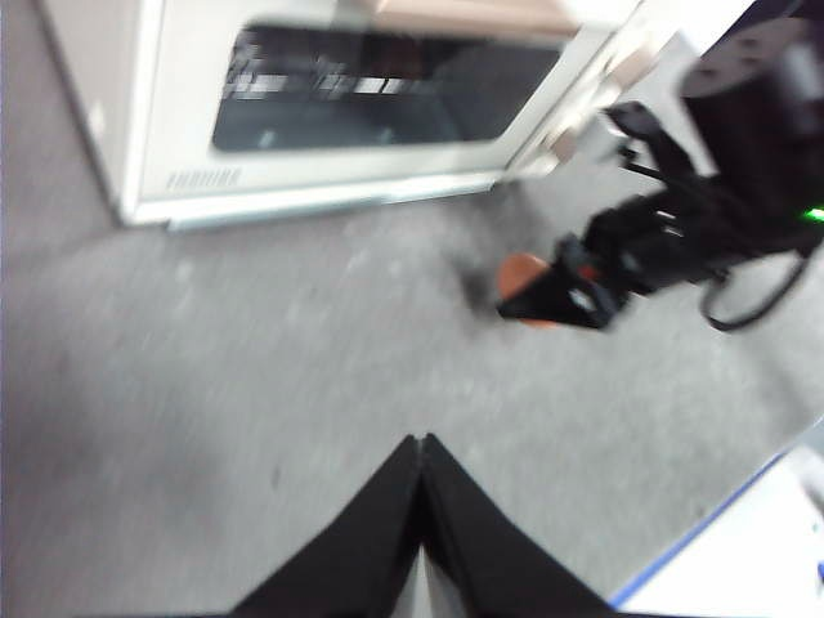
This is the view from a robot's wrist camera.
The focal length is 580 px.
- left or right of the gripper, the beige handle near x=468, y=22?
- right
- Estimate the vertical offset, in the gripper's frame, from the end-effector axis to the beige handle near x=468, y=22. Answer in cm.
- up by 10.1 centimeters
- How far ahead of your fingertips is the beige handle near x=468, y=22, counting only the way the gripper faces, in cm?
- roughly 19.7 centimeters
